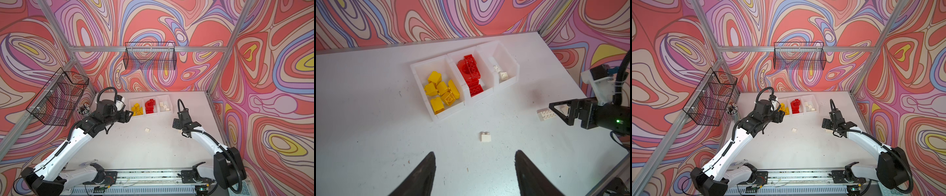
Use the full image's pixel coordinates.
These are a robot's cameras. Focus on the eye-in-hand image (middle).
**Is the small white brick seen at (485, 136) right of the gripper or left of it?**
Right.

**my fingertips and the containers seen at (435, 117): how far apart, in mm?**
Approx. 251 millimeters.

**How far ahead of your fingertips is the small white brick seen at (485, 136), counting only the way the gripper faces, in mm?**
Approx. 201 millimeters.

